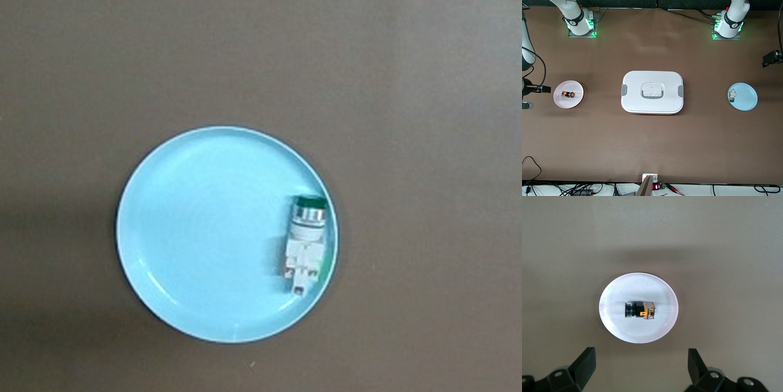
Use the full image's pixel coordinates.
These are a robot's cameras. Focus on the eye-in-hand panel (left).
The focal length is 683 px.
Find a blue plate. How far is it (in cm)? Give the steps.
Pixel: (188, 238)
Opposite edges: (116, 235), (338, 235)
Size in pixels = 338 - 116 = 222 px
Actual size: about 18.7 cm
Distance = focal length * actual size / size in pixels = 683 * 18.7 / 222 = 57.5 cm
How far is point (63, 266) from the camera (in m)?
0.594
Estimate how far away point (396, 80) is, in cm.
55.5
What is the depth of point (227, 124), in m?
0.563
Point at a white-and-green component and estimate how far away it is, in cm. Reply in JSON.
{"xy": [304, 243], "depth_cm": 55.5}
